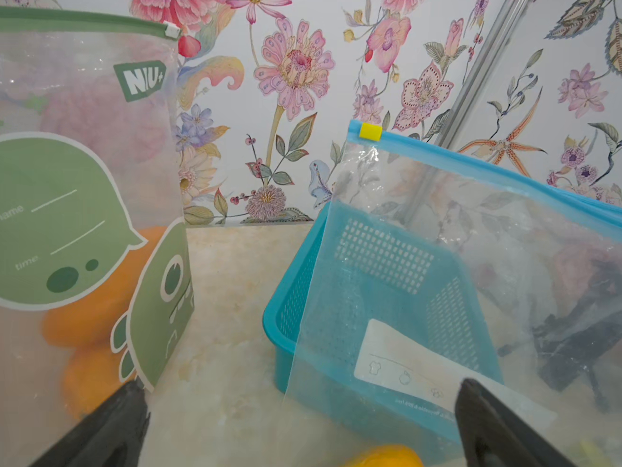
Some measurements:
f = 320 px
- Camera view: the bag located at (24,289) left or right of the gripper? Answer in JSON.
- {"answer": "left"}
- Camera view: the yellow fruit located at (90,382) left or right of the gripper? Answer in JSON.
- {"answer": "left"}
- How far ahead of the fingertips is the bag located at (24,289), measured along the gripper's pointing direction (inches)? Answer in JSON.
- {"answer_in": 2.9}
